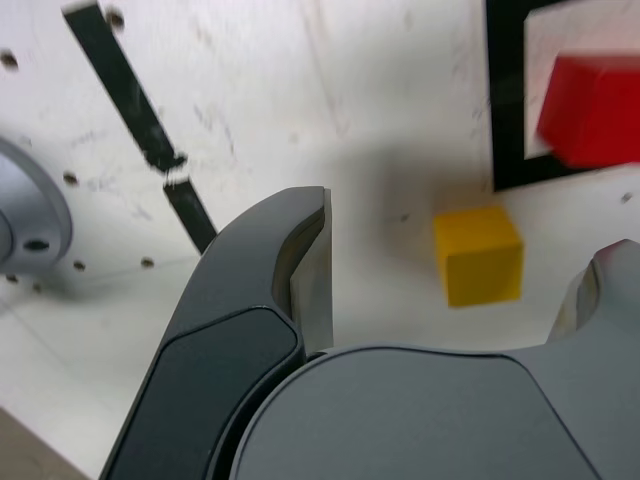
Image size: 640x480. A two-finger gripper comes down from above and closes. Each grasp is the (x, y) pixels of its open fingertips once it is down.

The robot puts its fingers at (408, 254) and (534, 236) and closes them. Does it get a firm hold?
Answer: Yes

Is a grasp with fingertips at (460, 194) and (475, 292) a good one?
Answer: Yes

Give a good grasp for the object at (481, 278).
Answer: [[416, 254], [525, 239]]

